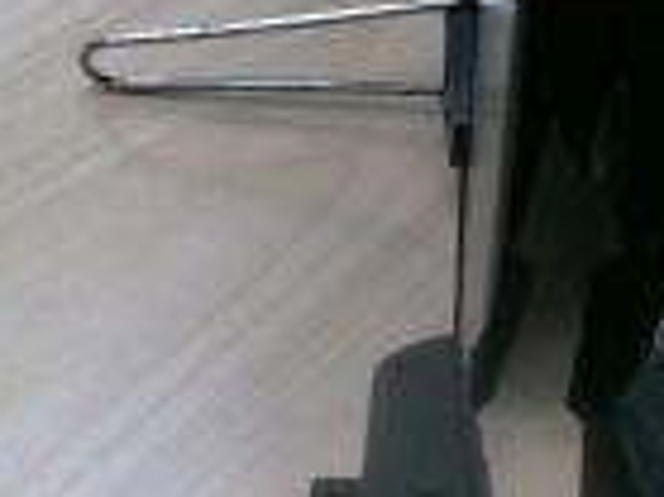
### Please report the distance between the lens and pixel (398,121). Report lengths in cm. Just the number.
21.5

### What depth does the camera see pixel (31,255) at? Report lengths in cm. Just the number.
19.0

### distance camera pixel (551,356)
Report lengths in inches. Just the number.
3.2

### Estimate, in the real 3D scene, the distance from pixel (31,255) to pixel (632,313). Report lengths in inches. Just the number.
5.4

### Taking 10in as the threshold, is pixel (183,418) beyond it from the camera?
no

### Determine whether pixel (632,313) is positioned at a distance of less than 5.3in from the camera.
yes

